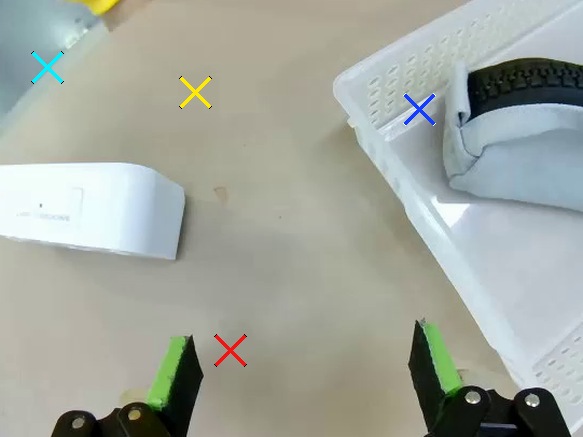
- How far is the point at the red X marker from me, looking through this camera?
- ~247 mm.
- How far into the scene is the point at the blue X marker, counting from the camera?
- ~246 mm.
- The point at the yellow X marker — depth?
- ~279 mm.
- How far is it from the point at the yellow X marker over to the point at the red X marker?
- ~189 mm.
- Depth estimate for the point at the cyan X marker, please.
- ~1428 mm.
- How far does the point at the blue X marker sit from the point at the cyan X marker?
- ~1780 mm.
